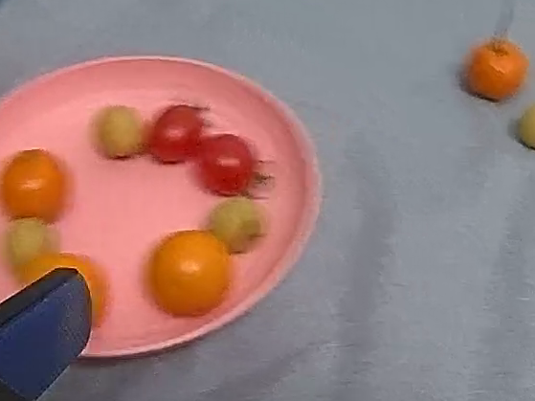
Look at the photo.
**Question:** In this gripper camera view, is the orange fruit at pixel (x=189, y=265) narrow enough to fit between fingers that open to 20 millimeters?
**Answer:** no

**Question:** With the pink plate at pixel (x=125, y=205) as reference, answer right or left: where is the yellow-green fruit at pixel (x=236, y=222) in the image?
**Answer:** right

